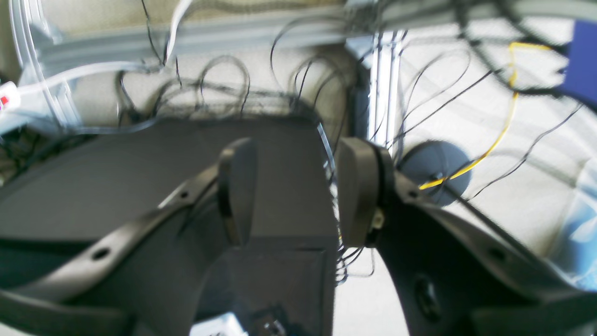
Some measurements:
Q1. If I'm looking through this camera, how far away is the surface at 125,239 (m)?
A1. The camera is separated from the surface at 125,239 by 0.062 m.

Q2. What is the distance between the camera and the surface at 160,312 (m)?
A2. The depth of the surface at 160,312 is 0.067 m.

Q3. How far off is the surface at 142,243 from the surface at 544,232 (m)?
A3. The real-world distance between the surface at 544,232 and the surface at 142,243 is approximately 1.181 m.

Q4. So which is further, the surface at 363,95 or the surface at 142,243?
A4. For the surface at 363,95 versus the surface at 142,243, the deeper object is the surface at 363,95.

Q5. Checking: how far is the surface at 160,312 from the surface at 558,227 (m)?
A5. A string stretched from the surface at 160,312 to the surface at 558,227 would measure 1.190 m.

